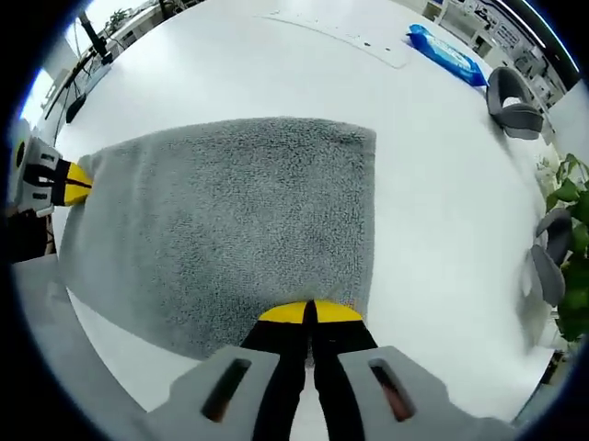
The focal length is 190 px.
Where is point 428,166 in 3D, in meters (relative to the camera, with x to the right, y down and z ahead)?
(0.114, -0.044, 0.150)

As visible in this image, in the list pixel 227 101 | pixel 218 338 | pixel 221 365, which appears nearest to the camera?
pixel 221 365

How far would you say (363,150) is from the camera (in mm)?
129

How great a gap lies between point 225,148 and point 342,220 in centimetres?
9.6

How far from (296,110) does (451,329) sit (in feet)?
0.816

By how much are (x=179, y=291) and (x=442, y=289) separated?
20.7 centimetres

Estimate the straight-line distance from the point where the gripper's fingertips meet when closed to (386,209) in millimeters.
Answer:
78

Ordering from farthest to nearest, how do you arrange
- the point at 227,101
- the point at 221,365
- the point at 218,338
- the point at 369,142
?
the point at 227,101
the point at 369,142
the point at 218,338
the point at 221,365

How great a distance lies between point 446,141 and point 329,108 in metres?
0.133

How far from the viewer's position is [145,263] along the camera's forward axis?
0.110 m

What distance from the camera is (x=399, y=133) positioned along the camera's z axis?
15.5 centimetres

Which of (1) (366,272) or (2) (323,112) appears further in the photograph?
(2) (323,112)

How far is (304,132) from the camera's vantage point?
5.07 inches

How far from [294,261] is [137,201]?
0.460ft

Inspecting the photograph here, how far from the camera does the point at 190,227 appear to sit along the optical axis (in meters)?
0.116

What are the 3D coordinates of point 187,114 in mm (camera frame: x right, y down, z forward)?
(-117, -100, 149)

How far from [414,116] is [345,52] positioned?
0.406ft

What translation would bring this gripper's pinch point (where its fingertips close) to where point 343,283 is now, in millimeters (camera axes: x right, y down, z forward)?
(13, -13, -14)

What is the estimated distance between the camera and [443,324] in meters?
0.120

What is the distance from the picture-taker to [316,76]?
0.166m

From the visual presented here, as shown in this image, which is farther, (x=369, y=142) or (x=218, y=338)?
(x=369, y=142)

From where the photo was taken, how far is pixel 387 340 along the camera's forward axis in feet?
0.384

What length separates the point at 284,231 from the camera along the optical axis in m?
0.118

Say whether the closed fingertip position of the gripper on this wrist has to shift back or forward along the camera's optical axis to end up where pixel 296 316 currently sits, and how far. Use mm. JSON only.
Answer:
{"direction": "back", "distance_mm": 38}

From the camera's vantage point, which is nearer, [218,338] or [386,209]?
[218,338]

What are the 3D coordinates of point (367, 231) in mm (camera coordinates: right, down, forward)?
(41, 11, 122)

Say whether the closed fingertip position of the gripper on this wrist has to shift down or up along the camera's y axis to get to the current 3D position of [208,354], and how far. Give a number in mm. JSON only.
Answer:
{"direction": "down", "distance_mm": 46}
